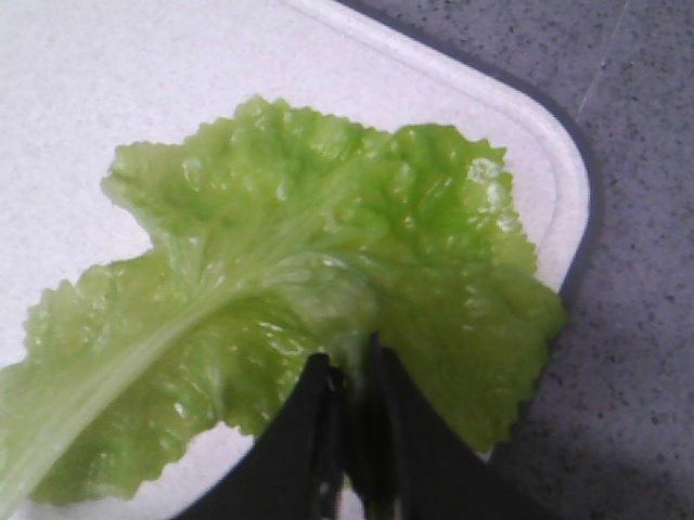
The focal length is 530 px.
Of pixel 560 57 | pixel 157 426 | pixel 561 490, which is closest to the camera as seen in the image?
pixel 157 426

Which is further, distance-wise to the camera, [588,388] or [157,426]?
[588,388]

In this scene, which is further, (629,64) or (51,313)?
(629,64)

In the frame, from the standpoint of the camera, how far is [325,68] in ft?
0.581

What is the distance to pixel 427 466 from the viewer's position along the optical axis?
0.236 ft

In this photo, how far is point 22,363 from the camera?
132mm

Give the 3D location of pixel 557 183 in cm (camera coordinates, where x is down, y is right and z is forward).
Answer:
(-2.0, 6.8, 17.0)

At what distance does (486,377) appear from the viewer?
13.4cm

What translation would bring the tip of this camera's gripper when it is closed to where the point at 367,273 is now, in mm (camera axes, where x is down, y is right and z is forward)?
(-25, 3, 20)

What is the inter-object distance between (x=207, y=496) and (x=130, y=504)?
82mm

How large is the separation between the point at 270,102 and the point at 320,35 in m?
0.032

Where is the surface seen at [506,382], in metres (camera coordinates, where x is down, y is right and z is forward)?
(0.034, 0.041, 0.135)

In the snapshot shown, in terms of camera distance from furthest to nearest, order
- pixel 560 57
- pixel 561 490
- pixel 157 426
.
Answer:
1. pixel 560 57
2. pixel 561 490
3. pixel 157 426

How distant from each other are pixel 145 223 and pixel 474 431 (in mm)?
101

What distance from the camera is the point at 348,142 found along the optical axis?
0.518 ft

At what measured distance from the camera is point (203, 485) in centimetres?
13.6

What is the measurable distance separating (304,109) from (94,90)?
0.215ft

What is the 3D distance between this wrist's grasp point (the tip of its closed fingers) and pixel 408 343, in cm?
2.0

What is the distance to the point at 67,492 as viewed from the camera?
0.127 m

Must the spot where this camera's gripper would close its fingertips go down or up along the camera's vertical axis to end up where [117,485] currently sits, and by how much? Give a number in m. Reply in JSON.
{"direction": "down", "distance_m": 0.024}

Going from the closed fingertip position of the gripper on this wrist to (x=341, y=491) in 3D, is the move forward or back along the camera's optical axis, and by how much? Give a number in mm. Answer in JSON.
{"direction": "back", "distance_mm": 30}

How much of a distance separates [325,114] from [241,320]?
0.246ft

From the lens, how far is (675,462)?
0.154 meters

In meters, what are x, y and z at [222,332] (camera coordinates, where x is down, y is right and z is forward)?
(0.021, -0.030, 0.131)

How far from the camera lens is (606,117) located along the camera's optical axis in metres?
0.189

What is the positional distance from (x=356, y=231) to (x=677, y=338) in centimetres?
10.6

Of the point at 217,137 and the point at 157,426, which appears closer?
the point at 157,426
